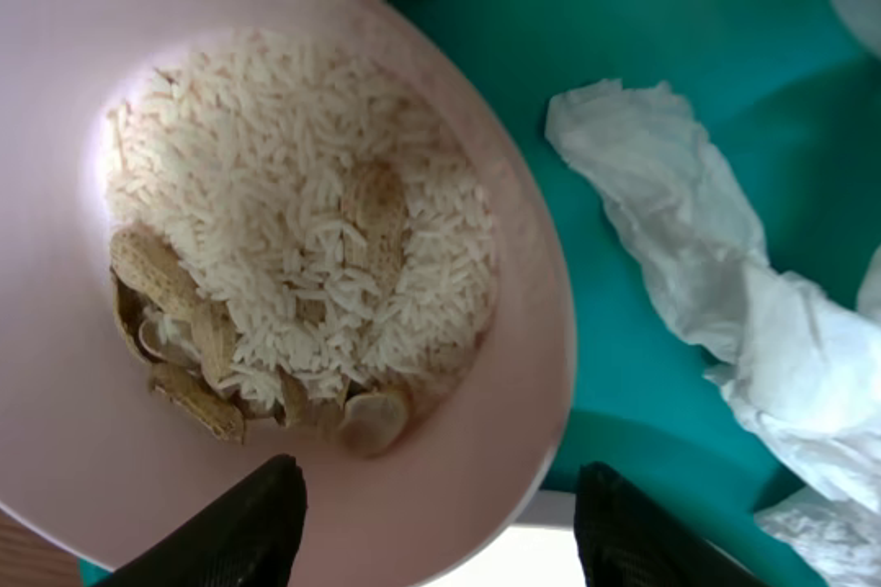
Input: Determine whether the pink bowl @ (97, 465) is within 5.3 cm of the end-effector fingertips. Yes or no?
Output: No
